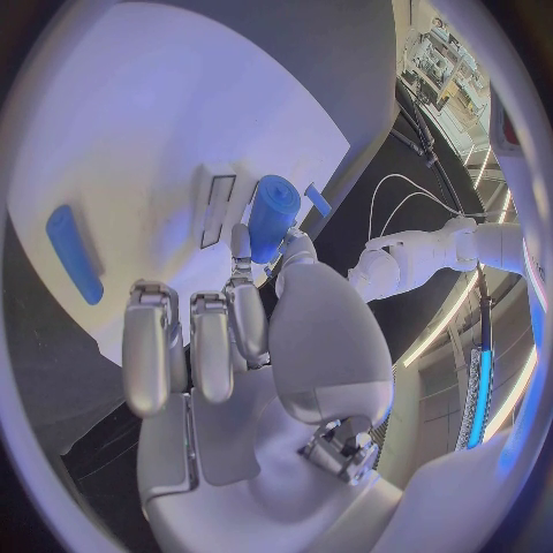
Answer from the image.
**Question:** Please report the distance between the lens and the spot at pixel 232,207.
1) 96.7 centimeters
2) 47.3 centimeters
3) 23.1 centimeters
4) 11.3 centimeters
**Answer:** 4) 11.3 centimeters

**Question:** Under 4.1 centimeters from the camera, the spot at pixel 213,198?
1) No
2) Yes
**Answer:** 1) No

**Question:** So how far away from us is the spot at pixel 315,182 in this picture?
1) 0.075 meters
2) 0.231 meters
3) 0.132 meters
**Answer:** 2) 0.231 meters

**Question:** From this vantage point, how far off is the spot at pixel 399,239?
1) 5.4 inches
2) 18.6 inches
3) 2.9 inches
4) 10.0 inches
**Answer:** 4) 10.0 inches

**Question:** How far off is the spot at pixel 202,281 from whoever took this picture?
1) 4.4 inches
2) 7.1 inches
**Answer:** 2) 7.1 inches

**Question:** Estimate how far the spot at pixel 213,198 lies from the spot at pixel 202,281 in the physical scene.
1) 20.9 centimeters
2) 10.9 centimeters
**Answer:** 2) 10.9 centimeters

